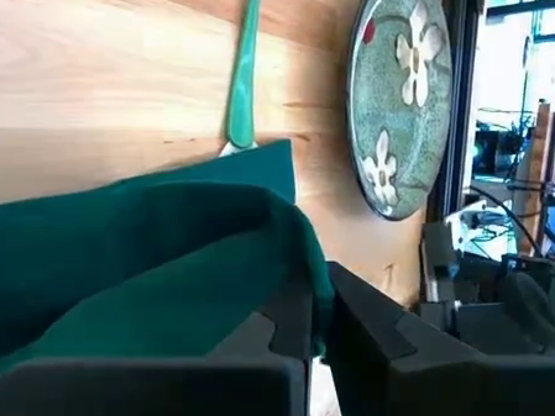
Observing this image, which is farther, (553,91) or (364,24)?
(553,91)

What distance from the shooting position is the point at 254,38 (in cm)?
23.5

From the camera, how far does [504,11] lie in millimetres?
2718

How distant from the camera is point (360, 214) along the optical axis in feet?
1.190

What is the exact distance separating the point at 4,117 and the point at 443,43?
0.405m

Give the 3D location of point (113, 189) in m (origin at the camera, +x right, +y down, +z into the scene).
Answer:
(-0.071, -0.008, 0.174)

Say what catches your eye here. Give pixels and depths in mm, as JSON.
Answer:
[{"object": "teal utensil", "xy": [245, 67], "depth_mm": 233}]

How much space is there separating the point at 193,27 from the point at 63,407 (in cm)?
20.4

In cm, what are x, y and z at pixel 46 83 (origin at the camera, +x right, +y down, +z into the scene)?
(-8.9, -4.8, 15.6)

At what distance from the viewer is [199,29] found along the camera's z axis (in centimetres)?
20.8

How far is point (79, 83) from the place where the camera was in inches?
6.53

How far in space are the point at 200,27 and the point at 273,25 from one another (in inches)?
2.33

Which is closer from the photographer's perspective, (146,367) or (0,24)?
(146,367)

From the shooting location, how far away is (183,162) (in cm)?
20.9

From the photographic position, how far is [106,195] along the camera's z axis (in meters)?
0.170

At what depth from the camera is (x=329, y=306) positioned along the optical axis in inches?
3.37

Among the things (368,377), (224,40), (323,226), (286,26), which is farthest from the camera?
(323,226)

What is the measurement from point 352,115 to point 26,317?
230mm
